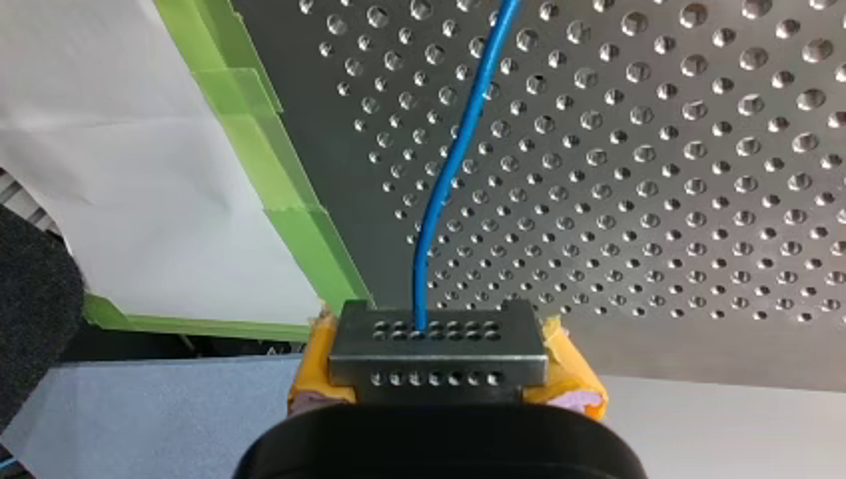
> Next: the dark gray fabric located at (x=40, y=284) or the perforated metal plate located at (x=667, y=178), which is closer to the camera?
perforated metal plate
